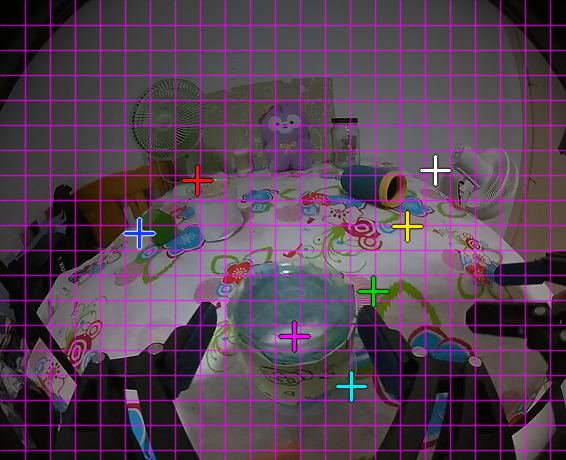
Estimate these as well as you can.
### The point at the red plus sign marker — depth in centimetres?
The depth of the point at the red plus sign marker is 56.7 cm.

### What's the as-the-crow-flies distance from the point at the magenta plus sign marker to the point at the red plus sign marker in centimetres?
Measured in 3D, the distance from the point at the magenta plus sign marker to the point at the red plus sign marker is 59.5 cm.

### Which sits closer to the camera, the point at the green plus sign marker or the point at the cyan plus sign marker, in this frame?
The nearer to the camera, of the point at the green plus sign marker and the point at the cyan plus sign marker, is the point at the cyan plus sign marker.

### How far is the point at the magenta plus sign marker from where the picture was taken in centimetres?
The range from the camera to the point at the magenta plus sign marker is 7.7 cm.

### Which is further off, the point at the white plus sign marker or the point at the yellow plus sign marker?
In terms of distance to the camera, between the point at the white plus sign marker and the point at the yellow plus sign marker the larger belongs to the point at the white plus sign marker.

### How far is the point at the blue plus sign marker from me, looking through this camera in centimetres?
The camera is separated from the point at the blue plus sign marker by 37.5 cm.

